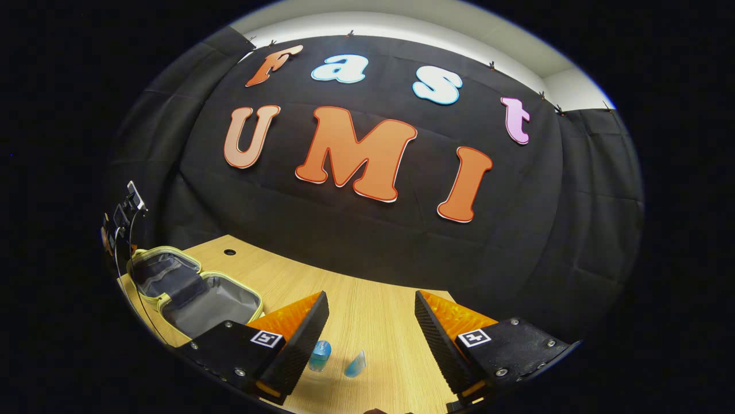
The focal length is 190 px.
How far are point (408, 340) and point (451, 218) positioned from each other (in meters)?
0.487

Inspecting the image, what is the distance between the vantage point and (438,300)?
0.395 feet

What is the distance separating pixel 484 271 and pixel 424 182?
1.717 ft

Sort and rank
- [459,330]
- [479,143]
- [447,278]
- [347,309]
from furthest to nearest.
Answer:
[447,278] > [479,143] > [347,309] > [459,330]

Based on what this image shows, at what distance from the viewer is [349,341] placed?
1.205ft

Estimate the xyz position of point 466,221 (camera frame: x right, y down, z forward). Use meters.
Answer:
(0.359, 0.037, 0.625)

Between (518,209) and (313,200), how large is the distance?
2.747 feet

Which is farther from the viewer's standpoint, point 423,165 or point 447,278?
point 447,278

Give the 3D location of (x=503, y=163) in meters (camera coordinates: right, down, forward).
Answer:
(0.537, -0.225, 0.577)

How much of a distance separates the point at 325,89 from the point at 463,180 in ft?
2.161

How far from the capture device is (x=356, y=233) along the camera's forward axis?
2.128 ft

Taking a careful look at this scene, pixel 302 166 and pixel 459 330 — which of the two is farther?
pixel 302 166

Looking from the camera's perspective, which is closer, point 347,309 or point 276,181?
point 347,309

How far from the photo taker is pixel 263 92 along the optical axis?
1.788ft

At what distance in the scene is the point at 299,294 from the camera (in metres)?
0.509

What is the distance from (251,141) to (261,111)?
5.96 inches

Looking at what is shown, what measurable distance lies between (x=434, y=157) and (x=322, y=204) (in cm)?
43.0

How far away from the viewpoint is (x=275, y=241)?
26.55 inches

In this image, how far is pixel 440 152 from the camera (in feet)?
1.909

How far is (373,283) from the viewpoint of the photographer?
0.699 m

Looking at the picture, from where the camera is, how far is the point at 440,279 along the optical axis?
27.17 inches

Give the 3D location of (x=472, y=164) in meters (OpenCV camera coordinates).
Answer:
(0.377, -0.198, 0.585)

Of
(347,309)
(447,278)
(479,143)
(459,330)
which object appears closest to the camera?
(459,330)
